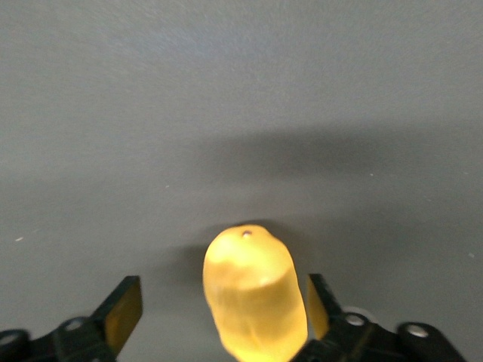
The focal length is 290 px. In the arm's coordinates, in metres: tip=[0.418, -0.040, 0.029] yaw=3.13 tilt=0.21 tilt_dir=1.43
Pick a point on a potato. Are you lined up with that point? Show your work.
Potato: at (252, 291)
Spot straight below the gripper: (225, 294)
Gap right in the image ≈ 0.015 m
Gap up in the image ≈ 0.007 m
Image right, in the arm's axes = (cos(yaw), sin(yaw)) = (cos(3.13), sin(3.13)) = (-1.000, 0.012)
Image up, in the arm's axes = (-sin(yaw), cos(yaw)) = (-0.012, -1.000)
Move = gap right · image right + gap up · image up = 0.015 · (-1.000, 0.012) + 0.007 · (-0.012, -1.000) = (-0.015, -0.007) m
Target = tip + move = (0.418, -0.040) + (-0.015, -0.007) = (0.403, -0.047) m
Length of the move = √((-0.015)² + (-0.007)²) = 0.017 m
Lined up (within 0.02 m)? 0.017 < 0.02, so yes
